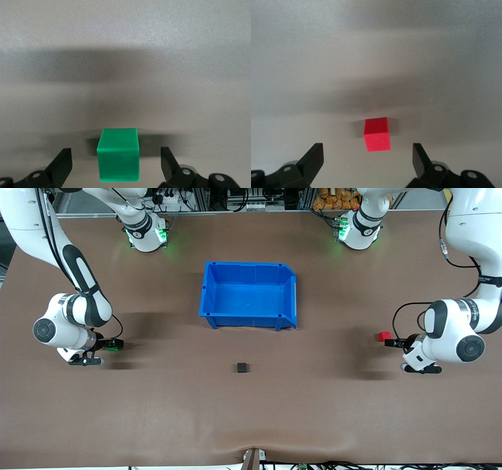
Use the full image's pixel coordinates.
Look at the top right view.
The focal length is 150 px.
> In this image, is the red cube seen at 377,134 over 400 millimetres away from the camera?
Nope
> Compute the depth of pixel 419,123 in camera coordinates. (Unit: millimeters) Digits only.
233
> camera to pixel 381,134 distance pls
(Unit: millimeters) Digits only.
203
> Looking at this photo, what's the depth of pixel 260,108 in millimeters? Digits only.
224
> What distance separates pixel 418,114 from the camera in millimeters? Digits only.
225
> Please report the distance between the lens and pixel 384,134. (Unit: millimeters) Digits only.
203
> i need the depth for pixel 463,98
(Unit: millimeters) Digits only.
207
